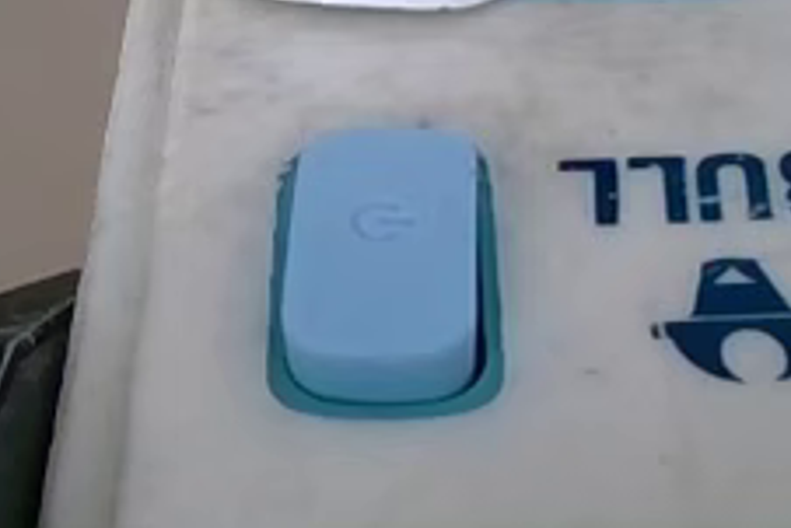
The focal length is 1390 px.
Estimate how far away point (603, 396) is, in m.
0.076
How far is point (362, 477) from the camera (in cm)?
7.3
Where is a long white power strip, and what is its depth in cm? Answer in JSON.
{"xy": [540, 396], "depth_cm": 7.6}
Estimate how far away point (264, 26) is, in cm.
9.6
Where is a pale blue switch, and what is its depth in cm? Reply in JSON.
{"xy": [379, 264], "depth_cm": 7.8}
